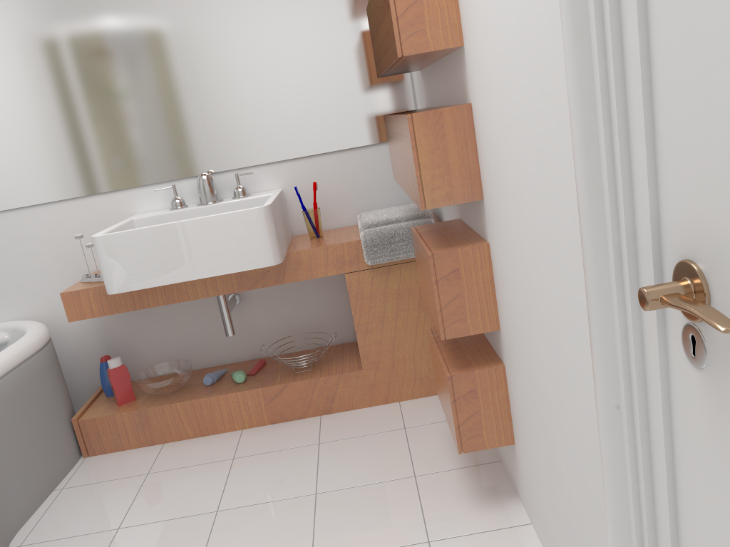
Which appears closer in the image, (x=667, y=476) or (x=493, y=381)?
(x=667, y=476)

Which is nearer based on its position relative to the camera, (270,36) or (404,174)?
(404,174)

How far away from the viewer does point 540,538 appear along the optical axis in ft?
5.50

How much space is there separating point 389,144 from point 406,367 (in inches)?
35.7

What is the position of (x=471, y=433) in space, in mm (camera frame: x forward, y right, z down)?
(1790, 302, 453)

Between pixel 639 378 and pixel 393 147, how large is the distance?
1523 mm

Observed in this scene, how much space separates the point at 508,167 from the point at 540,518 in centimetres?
93

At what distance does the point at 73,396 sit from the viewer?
116 inches

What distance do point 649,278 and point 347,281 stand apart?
1.83 metres

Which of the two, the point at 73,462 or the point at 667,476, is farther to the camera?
the point at 73,462

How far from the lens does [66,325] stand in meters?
2.87

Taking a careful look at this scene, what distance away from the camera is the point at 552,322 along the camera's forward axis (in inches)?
47.3

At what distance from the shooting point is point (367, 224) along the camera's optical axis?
2472mm

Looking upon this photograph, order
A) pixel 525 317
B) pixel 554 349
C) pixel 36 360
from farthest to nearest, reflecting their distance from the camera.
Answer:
pixel 36 360 > pixel 525 317 > pixel 554 349

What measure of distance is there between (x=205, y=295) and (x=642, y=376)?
6.47ft

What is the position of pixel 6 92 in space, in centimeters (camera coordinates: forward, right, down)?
(261, -148, -75)

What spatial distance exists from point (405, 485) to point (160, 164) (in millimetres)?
1668

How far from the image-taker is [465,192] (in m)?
1.62

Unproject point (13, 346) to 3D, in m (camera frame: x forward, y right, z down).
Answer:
(2.38, -1.32, 0.27)

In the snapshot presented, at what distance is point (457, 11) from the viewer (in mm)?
1517

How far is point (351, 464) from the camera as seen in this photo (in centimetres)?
223

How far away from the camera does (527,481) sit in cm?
172

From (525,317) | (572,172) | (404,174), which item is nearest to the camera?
(572,172)
